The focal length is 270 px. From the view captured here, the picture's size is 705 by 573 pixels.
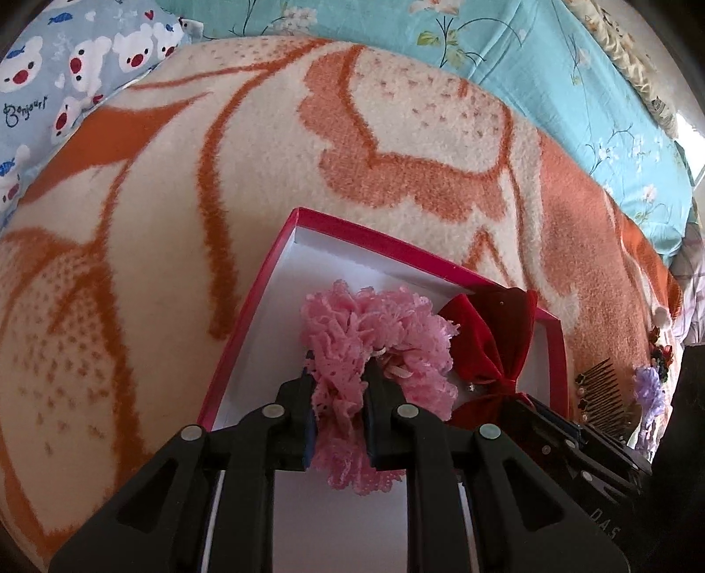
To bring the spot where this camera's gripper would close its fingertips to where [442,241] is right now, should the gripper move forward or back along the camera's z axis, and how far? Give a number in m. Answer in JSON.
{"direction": "forward", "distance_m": 0.060}

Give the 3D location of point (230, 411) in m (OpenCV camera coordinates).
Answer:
(-0.048, 0.055, 0.106)

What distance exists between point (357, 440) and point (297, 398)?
26 mm

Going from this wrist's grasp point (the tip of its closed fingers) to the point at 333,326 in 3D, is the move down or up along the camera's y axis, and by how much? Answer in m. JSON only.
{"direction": "up", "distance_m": 0.021}

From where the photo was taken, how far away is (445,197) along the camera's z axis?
8.23 inches

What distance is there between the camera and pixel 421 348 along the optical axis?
112mm

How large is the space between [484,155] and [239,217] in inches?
10.21

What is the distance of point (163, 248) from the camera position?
141mm

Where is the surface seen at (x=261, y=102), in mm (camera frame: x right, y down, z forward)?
(-72, -174, 203)

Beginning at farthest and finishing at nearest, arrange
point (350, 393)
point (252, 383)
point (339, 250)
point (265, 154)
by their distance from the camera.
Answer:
point (265, 154) → point (339, 250) → point (252, 383) → point (350, 393)

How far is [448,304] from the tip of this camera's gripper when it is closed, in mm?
72

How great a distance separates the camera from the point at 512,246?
22.0cm

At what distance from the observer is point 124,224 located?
0.458 feet

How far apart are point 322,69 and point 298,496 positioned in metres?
0.356

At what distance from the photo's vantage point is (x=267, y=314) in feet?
0.434

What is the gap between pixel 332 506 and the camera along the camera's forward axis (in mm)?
97

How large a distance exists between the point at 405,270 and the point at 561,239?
0.796ft

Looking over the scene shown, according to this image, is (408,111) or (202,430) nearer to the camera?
(202,430)

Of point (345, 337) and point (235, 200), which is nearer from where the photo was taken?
point (345, 337)

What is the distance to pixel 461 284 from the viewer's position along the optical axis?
0.515 ft

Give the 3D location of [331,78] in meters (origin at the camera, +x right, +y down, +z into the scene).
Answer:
(-0.008, -0.224, 0.227)

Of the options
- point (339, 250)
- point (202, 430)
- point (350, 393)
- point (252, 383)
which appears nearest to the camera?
point (202, 430)

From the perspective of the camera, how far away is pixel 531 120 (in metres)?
0.260

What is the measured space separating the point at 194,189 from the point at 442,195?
195 millimetres

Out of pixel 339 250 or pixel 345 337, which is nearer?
pixel 345 337

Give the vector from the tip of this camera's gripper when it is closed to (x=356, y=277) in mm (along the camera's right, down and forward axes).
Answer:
(10, -41, 23)

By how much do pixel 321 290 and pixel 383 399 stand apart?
0.076 meters
